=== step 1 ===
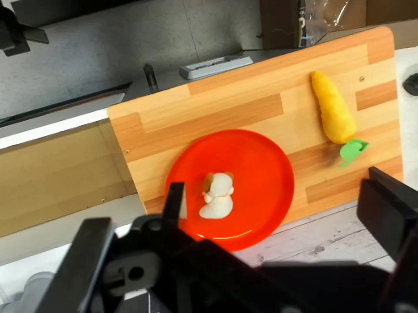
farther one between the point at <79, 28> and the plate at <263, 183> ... The point at <79, 28>.
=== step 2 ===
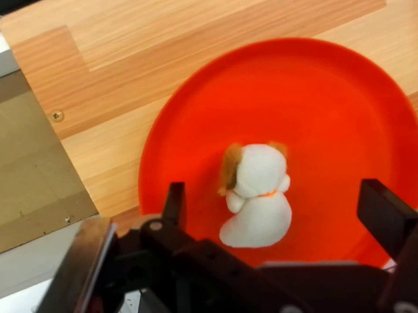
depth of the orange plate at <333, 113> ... 207mm.
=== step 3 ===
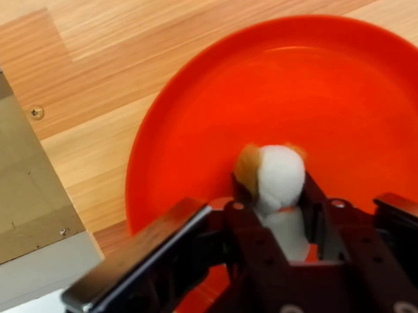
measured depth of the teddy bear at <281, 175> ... 146mm.
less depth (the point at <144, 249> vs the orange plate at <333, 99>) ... The point at <144, 249>.
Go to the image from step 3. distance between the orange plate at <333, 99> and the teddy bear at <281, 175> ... 59mm.
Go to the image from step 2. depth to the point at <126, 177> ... 222mm.
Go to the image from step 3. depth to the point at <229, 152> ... 186mm.
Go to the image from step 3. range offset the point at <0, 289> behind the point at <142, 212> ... 107mm.
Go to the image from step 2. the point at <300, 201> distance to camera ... 220mm.
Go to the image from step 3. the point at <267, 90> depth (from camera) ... 176mm.
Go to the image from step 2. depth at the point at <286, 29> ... 201mm.
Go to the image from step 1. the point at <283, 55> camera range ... 414mm.
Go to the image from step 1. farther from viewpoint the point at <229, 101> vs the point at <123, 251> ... The point at <229, 101>.
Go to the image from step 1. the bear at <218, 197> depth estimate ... 440mm.
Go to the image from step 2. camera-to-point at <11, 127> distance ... 297mm.
